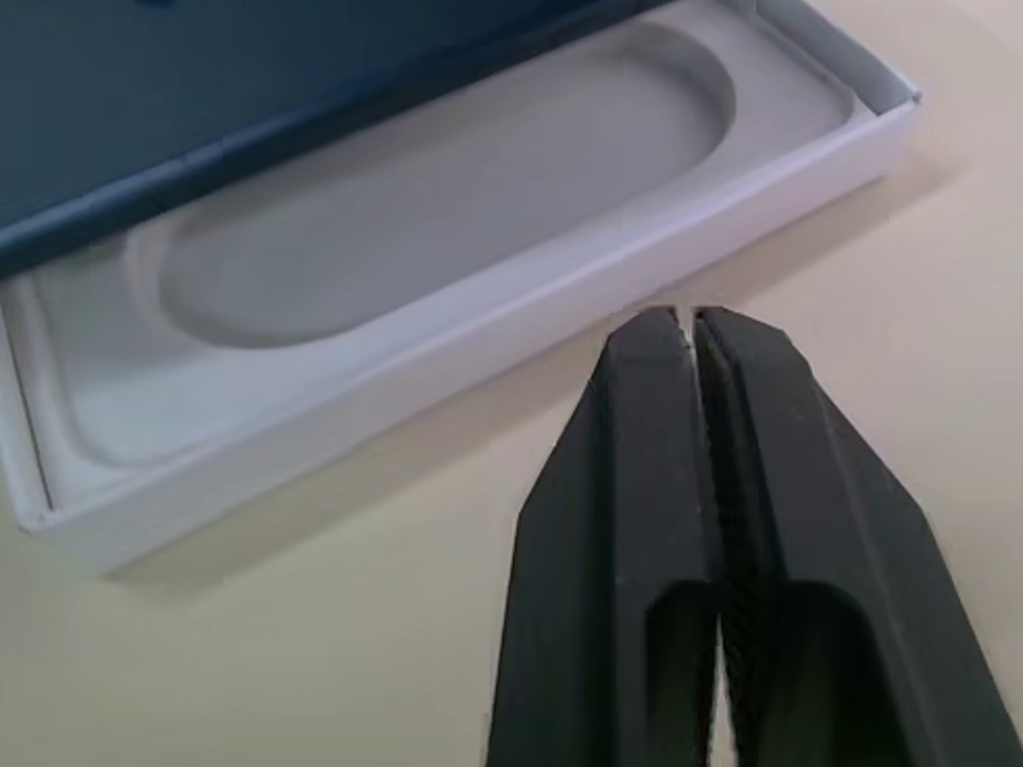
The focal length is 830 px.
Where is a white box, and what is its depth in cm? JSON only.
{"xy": [584, 284], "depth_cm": 16.0}
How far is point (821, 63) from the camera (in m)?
0.20
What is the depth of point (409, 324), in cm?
15.4
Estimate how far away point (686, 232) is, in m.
0.17
